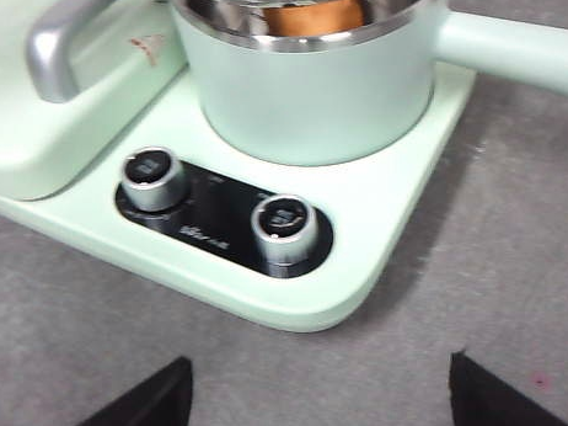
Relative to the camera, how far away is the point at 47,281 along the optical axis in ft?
1.204

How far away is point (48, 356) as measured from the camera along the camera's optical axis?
33.2 centimetres

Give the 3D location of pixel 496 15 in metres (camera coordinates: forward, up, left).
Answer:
(0.497, 0.177, -0.190)

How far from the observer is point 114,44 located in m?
0.358

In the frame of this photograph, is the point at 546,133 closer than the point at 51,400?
No

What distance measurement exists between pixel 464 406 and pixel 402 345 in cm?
21.3

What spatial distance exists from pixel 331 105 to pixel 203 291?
4.67 inches

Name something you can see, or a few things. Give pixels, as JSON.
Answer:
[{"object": "golden-brown potato", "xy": [316, 16]}]

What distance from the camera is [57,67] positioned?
322 mm

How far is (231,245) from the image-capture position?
29.8 cm

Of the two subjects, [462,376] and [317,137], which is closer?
[462,376]

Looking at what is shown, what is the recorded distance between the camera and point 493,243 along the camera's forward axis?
1.140ft

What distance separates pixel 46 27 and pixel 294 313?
0.207m

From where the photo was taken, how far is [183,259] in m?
0.297

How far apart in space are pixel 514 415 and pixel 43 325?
0.319 m

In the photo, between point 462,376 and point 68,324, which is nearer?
point 462,376

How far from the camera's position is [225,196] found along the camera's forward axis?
32.1 cm

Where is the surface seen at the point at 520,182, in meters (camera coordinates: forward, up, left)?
(0.376, 0.021, -0.163)
